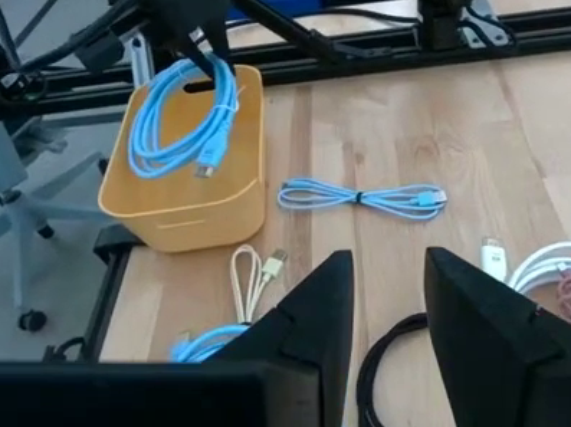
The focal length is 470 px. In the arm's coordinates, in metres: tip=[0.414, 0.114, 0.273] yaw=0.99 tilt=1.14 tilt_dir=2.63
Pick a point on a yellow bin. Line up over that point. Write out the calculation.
Yellow bin: at (183, 191)
Spot straight below the gripper: below the image
Offset right in the image ≈ -0.226 m
Offset up in the image ≈ 0.291 m
Image right, in the arm's axes = (cos(yaw), sin(yaw)) = (cos(0.99), sin(0.99)) = (0.549, 0.836)
Image up, in the arm's axes = (-sin(yaw), cos(yaw)) = (-0.836, 0.549)
Move = offset right · image right + offset up · image up = -0.226 · (0.549, 0.836) + 0.291 · (-0.836, 0.549) = (-0.367, -0.029) m
New position = tip + move = (0.414, 0.114) + (-0.367, -0.029) = (0.047, 0.085) m
Length of the move = √((-0.367)² + (-0.029)²) = 0.368 m
Lined up before moving (within 0.02 m)? 0.368 ≥ 0.02, so no
